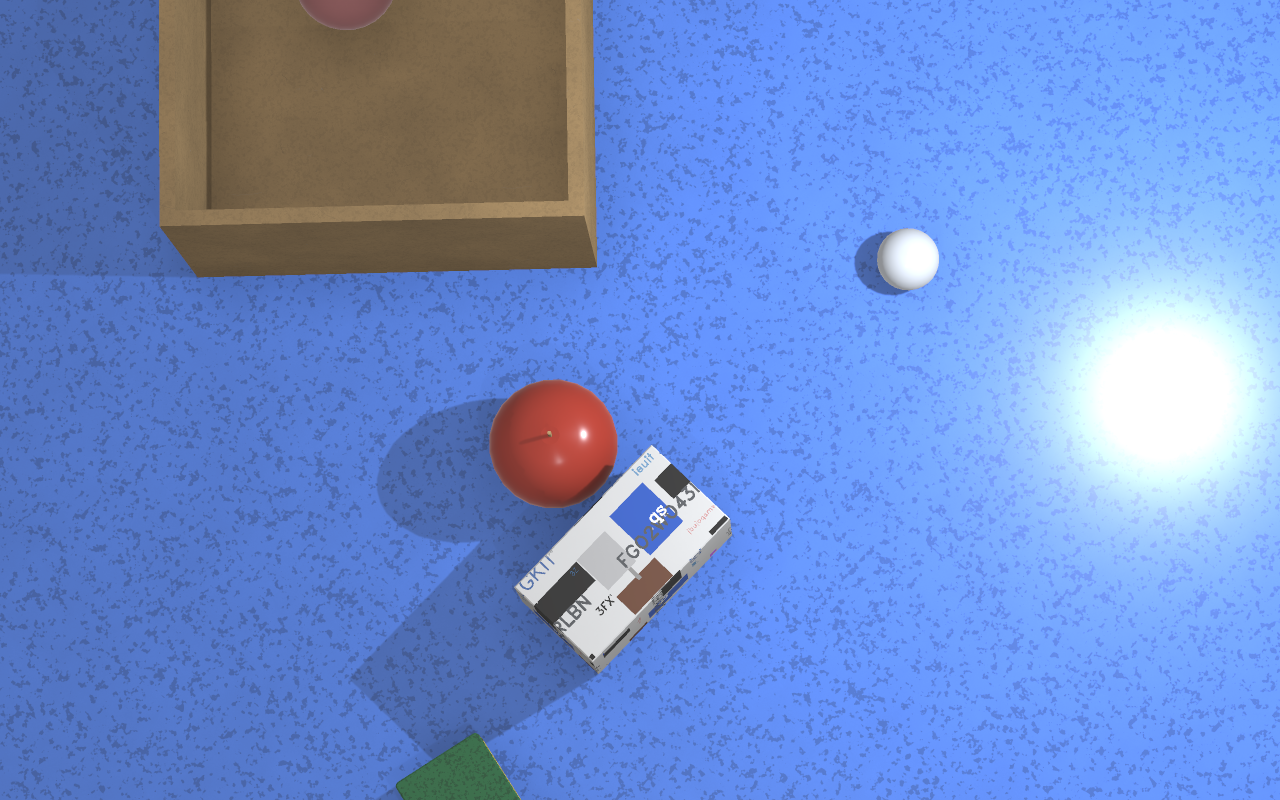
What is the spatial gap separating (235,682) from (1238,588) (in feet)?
2.11

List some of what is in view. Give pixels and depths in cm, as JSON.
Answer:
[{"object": "ball", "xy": [908, 259], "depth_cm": 273.7}]

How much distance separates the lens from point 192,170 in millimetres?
2708

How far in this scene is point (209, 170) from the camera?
9.152 feet

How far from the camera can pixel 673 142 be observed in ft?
9.17

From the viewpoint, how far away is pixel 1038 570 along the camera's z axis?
8.997 ft

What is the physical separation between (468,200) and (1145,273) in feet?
1.45

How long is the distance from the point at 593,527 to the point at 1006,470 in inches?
10.93

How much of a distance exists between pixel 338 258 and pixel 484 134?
0.14 m

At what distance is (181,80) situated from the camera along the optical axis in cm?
266.8

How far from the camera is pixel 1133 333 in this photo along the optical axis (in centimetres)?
276.4

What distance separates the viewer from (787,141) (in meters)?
2.79

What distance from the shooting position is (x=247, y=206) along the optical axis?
2795 millimetres

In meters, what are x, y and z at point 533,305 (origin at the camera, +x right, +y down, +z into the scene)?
(-0.069, -0.061, 2.781)

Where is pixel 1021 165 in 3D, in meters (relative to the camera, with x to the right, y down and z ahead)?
(0.247, -0.152, 2.784)
